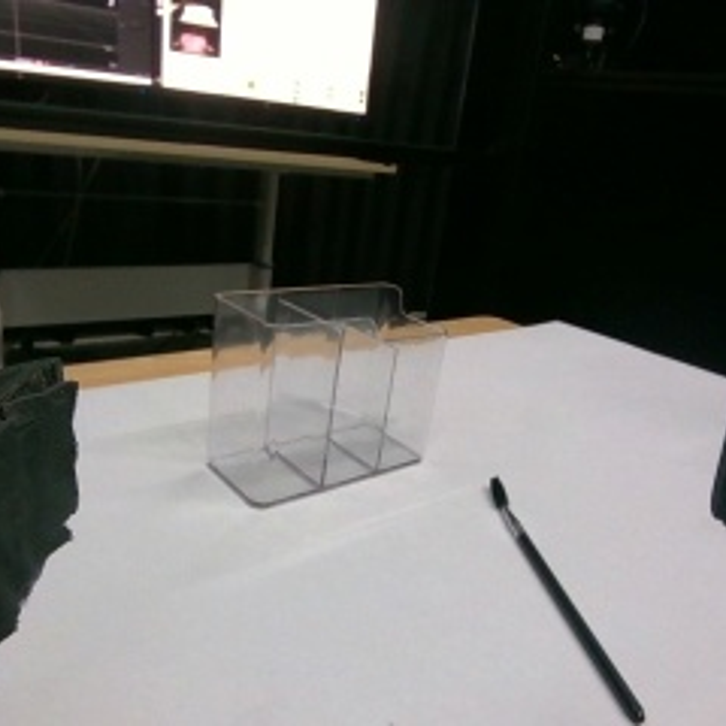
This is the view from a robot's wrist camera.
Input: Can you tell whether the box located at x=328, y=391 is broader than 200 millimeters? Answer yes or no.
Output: no
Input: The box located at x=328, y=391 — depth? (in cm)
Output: Looks like 34.5 centimeters.
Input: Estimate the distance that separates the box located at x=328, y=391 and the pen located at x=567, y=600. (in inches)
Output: Approximately 5.9 inches.
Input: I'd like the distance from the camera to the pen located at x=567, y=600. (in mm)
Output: The pen located at x=567, y=600 sits about 298 millimeters away.
